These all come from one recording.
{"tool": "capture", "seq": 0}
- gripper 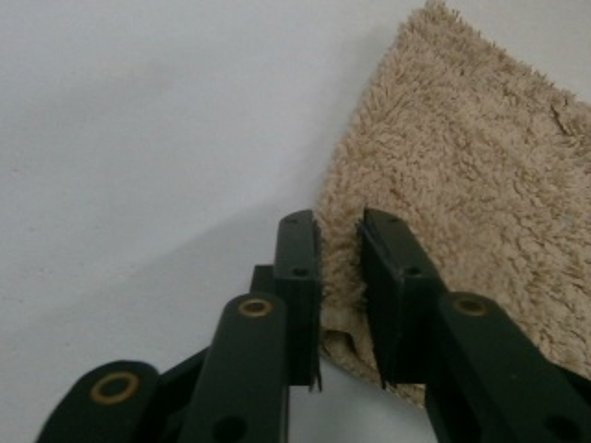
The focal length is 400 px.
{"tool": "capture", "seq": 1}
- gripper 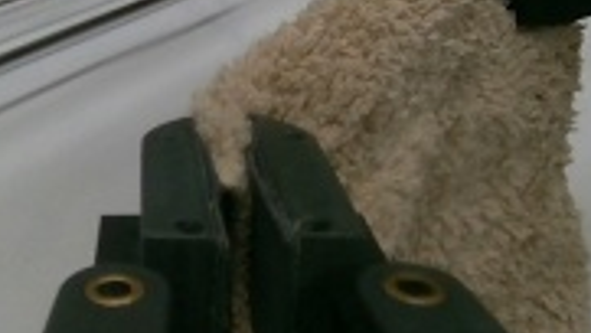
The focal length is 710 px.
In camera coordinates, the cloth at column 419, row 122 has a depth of 150 mm.
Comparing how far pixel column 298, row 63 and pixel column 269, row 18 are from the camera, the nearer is pixel column 298, row 63.
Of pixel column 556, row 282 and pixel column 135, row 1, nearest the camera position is pixel column 556, row 282.
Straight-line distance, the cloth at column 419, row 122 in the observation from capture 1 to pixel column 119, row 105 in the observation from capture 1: 179 mm.
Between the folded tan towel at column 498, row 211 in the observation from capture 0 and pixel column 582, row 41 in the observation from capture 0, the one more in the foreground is the folded tan towel at column 498, row 211 in the observation from capture 0.
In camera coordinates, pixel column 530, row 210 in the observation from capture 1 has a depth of 175 mm.
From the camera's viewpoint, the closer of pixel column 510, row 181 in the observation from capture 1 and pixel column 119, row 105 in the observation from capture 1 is pixel column 510, row 181 in the observation from capture 1.
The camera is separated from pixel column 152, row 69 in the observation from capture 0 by 133 mm.
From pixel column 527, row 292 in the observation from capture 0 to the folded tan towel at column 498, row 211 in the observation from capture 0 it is 23 mm.
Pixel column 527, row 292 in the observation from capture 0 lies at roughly 101 mm from the camera.
